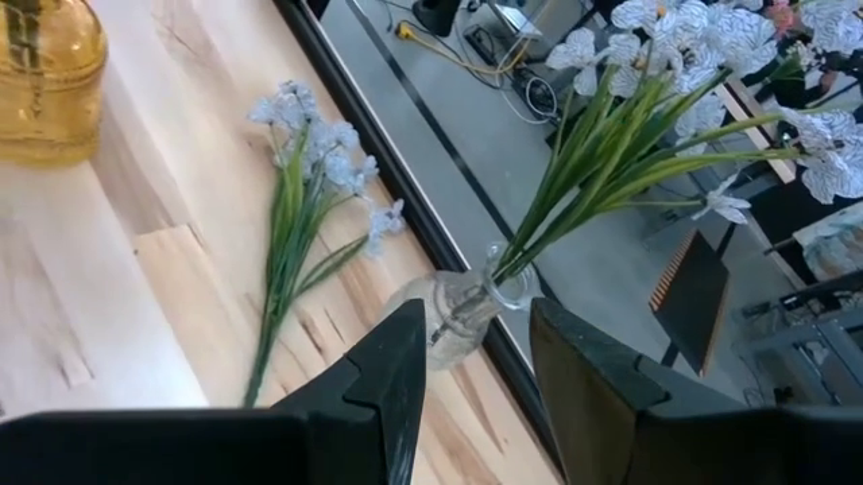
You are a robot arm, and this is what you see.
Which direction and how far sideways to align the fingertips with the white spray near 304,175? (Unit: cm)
12.3 centimetres to the left
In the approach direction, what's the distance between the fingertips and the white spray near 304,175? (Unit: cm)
~26.3 centimetres
